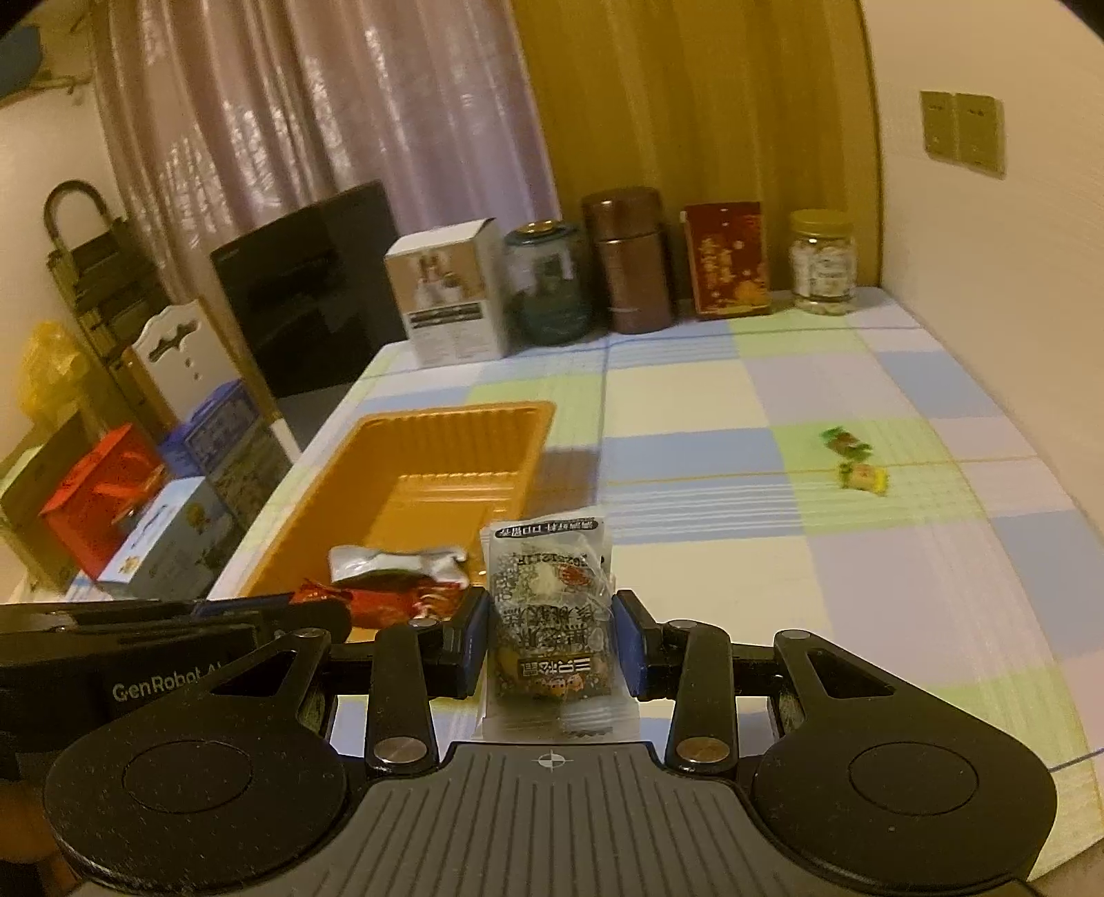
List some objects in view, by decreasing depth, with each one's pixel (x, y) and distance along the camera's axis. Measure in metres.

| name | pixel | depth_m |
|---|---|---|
| black monitor | [308, 292] | 0.880 |
| white cardboard box | [185, 537] | 0.751 |
| jar with yellow lid | [553, 303] | 0.677 |
| white cardboard box | [450, 288] | 0.655 |
| brown metal canister | [624, 225] | 0.610 |
| red gift box | [724, 240] | 0.602 |
| jar with yellow lid | [823, 256] | 0.583 |
| orange plastic tray | [401, 481] | 0.533 |
| yellow wrapped candy | [858, 476] | 0.383 |
| red candy packet | [426, 597] | 0.375 |

